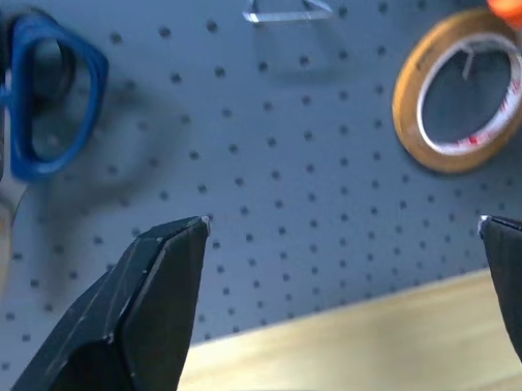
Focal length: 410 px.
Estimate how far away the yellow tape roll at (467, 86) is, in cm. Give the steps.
Actual span: about 9.6 cm
Opposite edges: (406, 148), (515, 39)
Apparent span = sqrt((515 - 406)^2 + (148 - 39)^2) = 154 px
Depth = focal length * actual span / apparent span = 410 * 9.6 / 154 = 25.6 cm
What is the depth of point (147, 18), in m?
0.203
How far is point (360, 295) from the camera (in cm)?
36.8
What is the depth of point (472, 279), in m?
0.386
